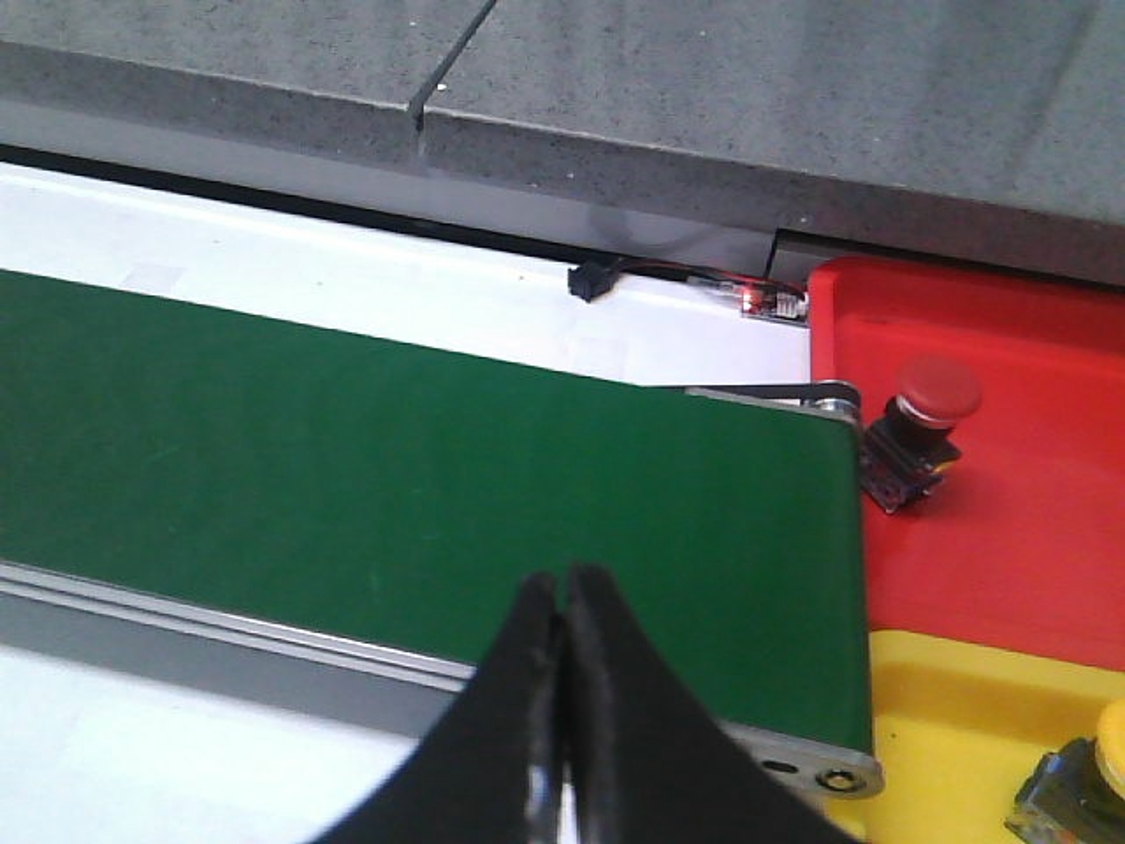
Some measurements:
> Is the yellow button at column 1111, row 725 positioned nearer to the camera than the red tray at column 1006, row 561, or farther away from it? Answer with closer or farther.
closer
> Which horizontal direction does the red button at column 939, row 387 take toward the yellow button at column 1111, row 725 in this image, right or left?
right
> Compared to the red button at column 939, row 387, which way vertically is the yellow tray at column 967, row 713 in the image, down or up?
down
